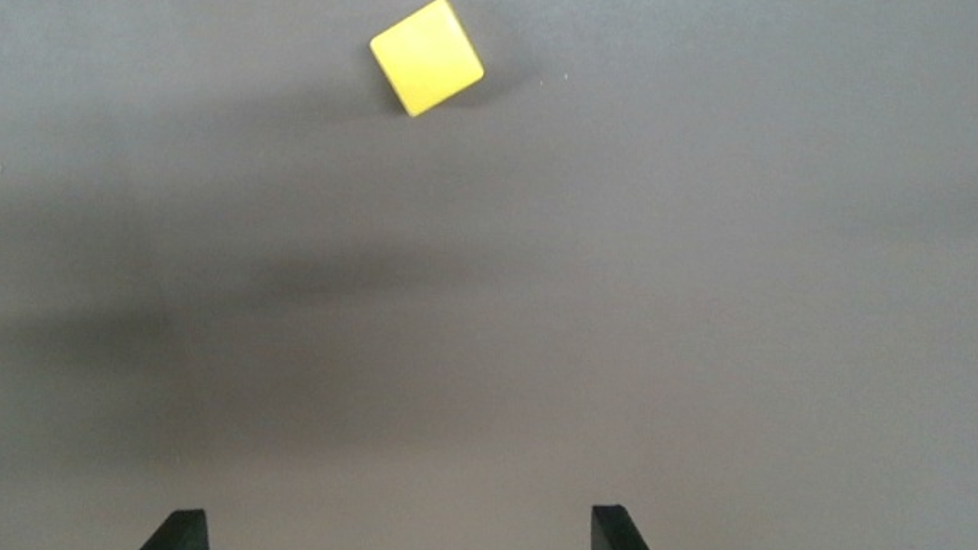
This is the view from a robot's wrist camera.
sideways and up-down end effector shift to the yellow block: 0.3 cm to the right, then 16.5 cm up
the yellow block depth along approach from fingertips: 23.7 cm
